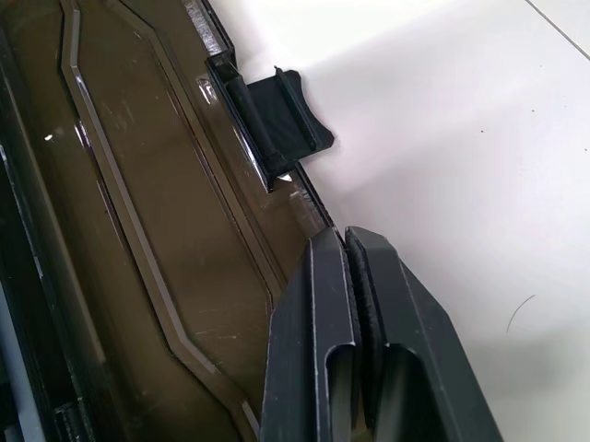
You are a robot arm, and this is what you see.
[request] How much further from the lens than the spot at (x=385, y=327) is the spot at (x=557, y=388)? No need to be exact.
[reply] ~4 centimetres.
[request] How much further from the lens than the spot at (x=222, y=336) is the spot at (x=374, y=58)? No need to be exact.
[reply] ~4 centimetres.
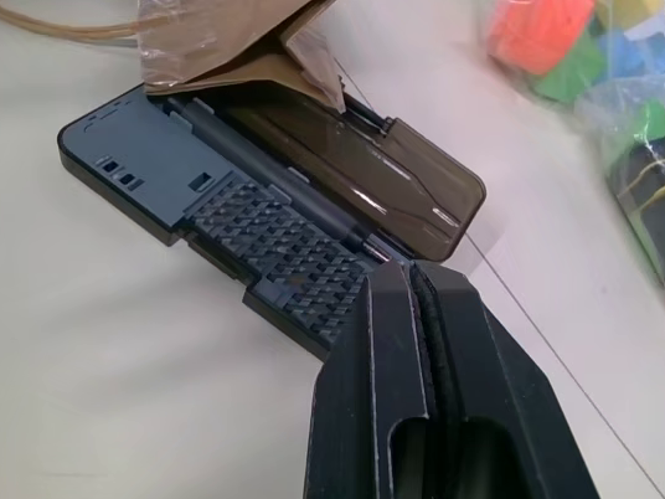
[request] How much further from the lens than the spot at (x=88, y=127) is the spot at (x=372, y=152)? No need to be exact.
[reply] ~6 centimetres.
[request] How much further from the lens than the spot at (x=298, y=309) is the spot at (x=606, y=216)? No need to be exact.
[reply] ~19 centimetres.
